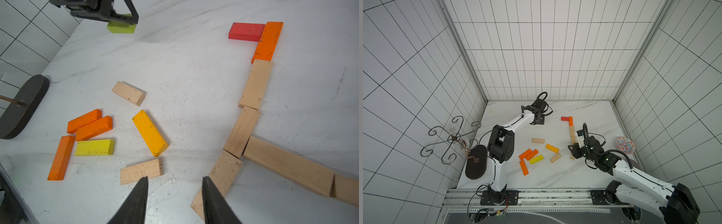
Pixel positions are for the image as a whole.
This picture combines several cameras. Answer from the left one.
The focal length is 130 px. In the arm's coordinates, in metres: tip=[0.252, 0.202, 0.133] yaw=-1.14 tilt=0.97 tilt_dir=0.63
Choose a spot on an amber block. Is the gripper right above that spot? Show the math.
Amber block: pixel (150, 132)
Spot straight below the gripper: (196, 183)
Offset right in the image ≈ -0.078 m
Offset up in the image ≈ 0.077 m
Image right, in the arm's axes = (cos(yaw), sin(yaw)) = (cos(-1.14), sin(-1.14)) = (0.418, -0.909)
Image up, in the arm's axes = (-sin(yaw), cos(yaw)) = (0.909, 0.418)
Move = offset right × image right + offset up × image up = -0.078 × (0.418, -0.909) + 0.077 × (0.909, 0.418) = (0.037, 0.103) m
New position = tip + move = (0.252, 0.202) + (0.037, 0.103) = (0.289, 0.305) m
Distance to move = √(0.037² + 0.103²) = 0.109 m
Lined up (within 0.02 m)? 0.109 ≥ 0.02, so no
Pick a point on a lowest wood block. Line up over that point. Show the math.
Lowest wood block: pixel (219, 174)
Spot straight below the gripper: (196, 183)
Offset right in the image ≈ 0.034 m
Offset up in the image ≈ 0.010 m
Image right, in the arm's axes = (cos(yaw), sin(yaw)) = (cos(-1.14), sin(-1.14)) = (0.418, -0.909)
Image up, in the arm's axes = (-sin(yaw), cos(yaw)) = (0.909, 0.418)
Move = offset right × image right + offset up × image up = 0.034 × (0.418, -0.909) + 0.010 × (0.909, 0.418) = (0.023, -0.027) m
New position = tip + move = (0.252, 0.202) + (0.023, -0.027) = (0.275, 0.175) m
Distance to move = √(0.023² + (-0.027)²) = 0.035 m
Lined up to begin with (within 0.02 m)? 0.035 ≥ 0.02, so no
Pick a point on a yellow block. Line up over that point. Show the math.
Yellow block: pixel (94, 147)
Spot straight below the gripper: (196, 183)
Offset right in the image ≈ -0.203 m
Offset up in the image ≈ 0.058 m
Image right, in the arm's axes = (cos(yaw), sin(yaw)) = (cos(-1.14), sin(-1.14)) = (0.418, -0.909)
Image up, in the arm's axes = (-sin(yaw), cos(yaw)) = (0.909, 0.418)
Move = offset right × image right + offset up × image up = -0.203 × (0.418, -0.909) + 0.058 × (0.909, 0.418) = (-0.032, 0.209) m
New position = tip + move = (0.252, 0.202) + (-0.032, 0.209) = (0.220, 0.411) m
Distance to move = √((-0.032)² + 0.209²) = 0.211 m
Lined up to begin with (within 0.02 m)? 0.211 ≥ 0.02, so no
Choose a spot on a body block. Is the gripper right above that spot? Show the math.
Body block: pixel (287, 164)
Spot straight below the gripper: (196, 183)
Offset right in the image ≈ 0.119 m
Offset up in the image ≈ 0.020 m
Image right, in the arm's axes = (cos(yaw), sin(yaw)) = (cos(-1.14), sin(-1.14)) = (0.418, -0.909)
Image up, in the arm's axes = (-sin(yaw), cos(yaw)) = (0.909, 0.418)
Move = offset right × image right + offset up × image up = 0.119 × (0.418, -0.909) + 0.020 × (0.909, 0.418) = (0.068, -0.100) m
New position = tip + move = (0.252, 0.202) + (0.068, -0.100) = (0.320, 0.102) m
Distance to move = √(0.068² + (-0.100)²) = 0.121 m
Lined up (within 0.02 m)? 0.121 ≥ 0.02, so no
